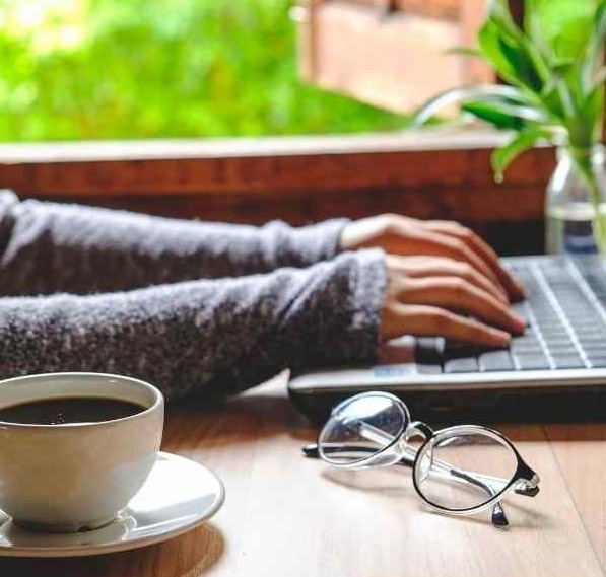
Taking depth into account, what's the distance between the eyeglasses at 433,462 and the keyboard key at 533,362? Answer in a sentence. Taking depth into account, the eyeglasses at 433,462 and the keyboard key at 533,362 are 14.7 cm apart.
Which is of larger size, the keyboard key at 533,362 or the eyeglasses? Answer in a sentence. Comparing the real dimensions of the keyboard key at 533,362 and the eyeglasses, the bigger is the eyeglasses.
What is the true length of the eyeglass frame, not its size in pixels? Answer in a sentence. A ruler laid along the eyeglass frame would read about 12.5 cm.
